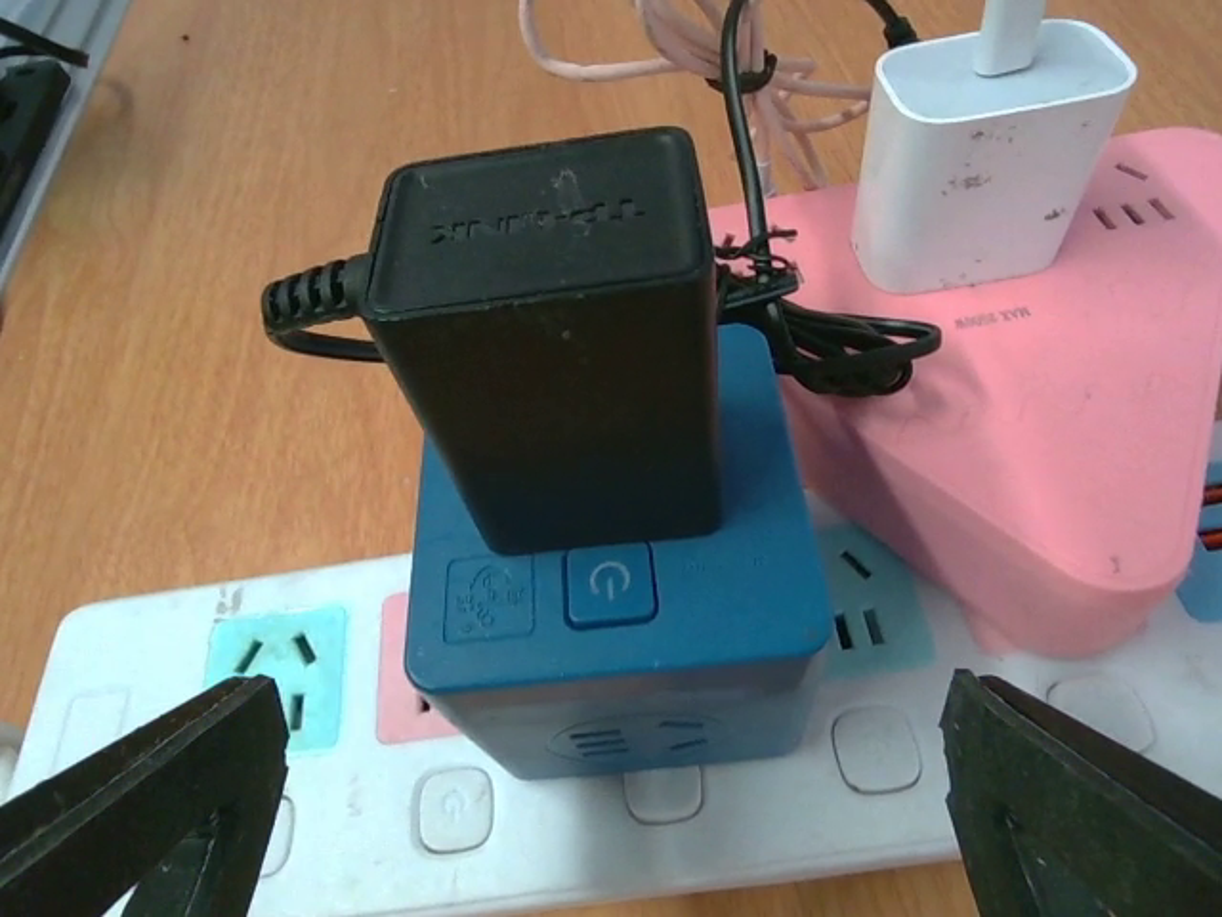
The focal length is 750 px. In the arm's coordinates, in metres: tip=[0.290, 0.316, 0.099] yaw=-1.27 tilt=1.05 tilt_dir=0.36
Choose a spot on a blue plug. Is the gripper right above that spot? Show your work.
Blue plug: at (611, 631)
Where the gripper would land: (640, 800)
Gap right in the picture ~ 0.000 m
Gap up in the picture ~ 0.011 m
Picture right, in the arm's axes = (cos(yaw), sin(yaw)) = (cos(-1.27), sin(-1.27)) = (0.296, -0.955)
Picture up, in the arm's axes = (-sin(yaw), cos(yaw)) = (0.955, 0.296)
Move = gap right * picture right + gap up * picture up = 0.000 * (0.296, -0.955) + 0.011 * (0.955, 0.296) = (0.011, 0.003) m
Goal = tip + move = (0.290, 0.316) + (0.011, 0.003) = (0.301, 0.319) m
Distance to move = sqrt(0.011**2 + 0.003**2) = 0.011 m
Lined up (within 0.02 m)? 0.011 < 0.02, so yes
